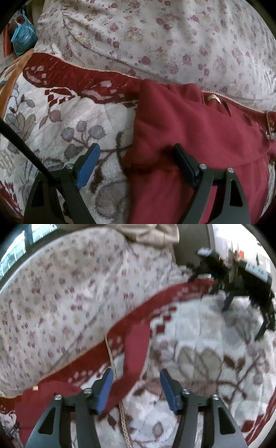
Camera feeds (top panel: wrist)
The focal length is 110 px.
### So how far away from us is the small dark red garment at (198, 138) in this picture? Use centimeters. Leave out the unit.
11.7

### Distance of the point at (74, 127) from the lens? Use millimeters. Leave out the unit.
149

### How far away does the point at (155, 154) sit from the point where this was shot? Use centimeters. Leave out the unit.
10.7

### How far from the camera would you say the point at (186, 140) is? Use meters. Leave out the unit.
0.120

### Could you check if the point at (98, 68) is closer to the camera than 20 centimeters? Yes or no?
No.

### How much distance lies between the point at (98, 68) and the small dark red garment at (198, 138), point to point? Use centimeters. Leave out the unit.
31.3

